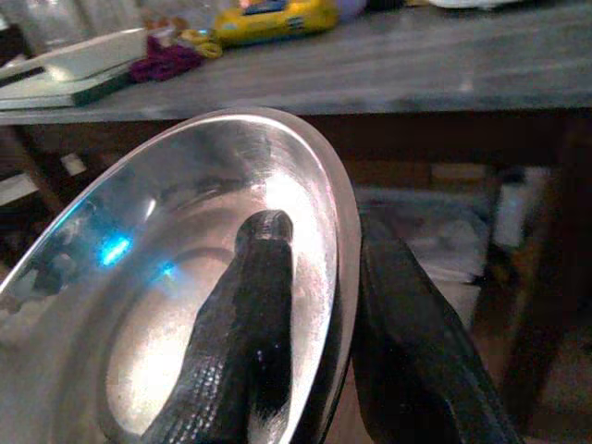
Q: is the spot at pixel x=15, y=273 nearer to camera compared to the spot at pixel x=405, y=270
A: no
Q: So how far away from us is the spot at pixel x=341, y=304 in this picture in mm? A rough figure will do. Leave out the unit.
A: 70
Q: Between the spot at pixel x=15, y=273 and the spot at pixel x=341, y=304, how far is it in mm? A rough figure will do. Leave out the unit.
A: 162
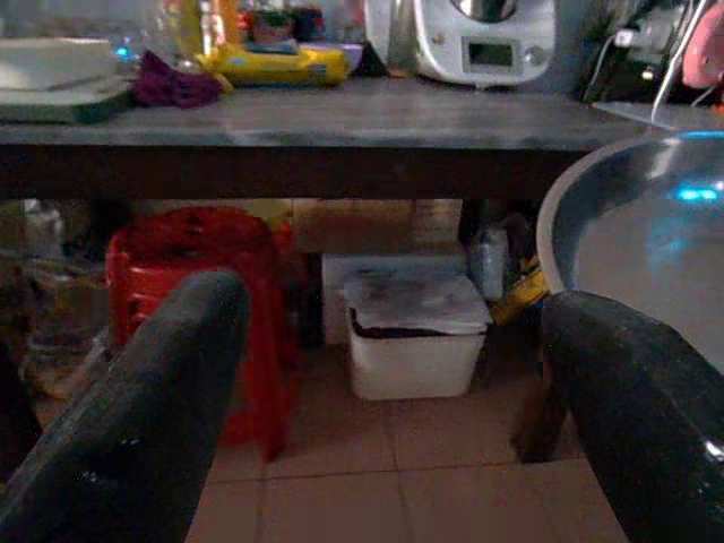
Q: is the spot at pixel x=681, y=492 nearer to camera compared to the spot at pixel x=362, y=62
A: yes
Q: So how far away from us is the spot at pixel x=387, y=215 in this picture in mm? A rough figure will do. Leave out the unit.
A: 1134
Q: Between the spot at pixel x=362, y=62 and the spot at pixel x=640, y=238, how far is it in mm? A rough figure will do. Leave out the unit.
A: 955
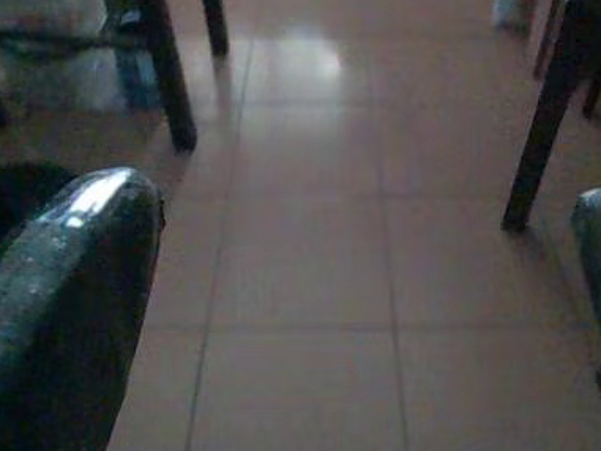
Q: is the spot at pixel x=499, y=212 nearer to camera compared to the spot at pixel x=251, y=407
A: no
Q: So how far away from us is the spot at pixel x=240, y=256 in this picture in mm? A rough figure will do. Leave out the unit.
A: 1037
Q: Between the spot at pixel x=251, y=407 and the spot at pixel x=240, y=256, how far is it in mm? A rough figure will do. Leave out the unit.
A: 256
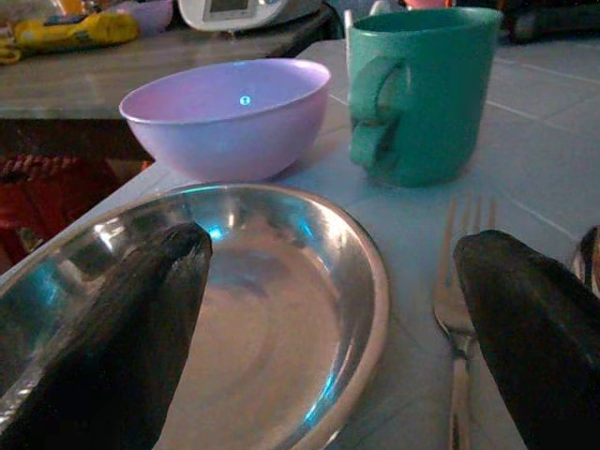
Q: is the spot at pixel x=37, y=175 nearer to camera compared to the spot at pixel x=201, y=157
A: no
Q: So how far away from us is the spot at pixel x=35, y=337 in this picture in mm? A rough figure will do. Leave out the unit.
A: 154
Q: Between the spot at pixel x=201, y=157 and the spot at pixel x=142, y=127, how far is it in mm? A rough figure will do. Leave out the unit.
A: 37
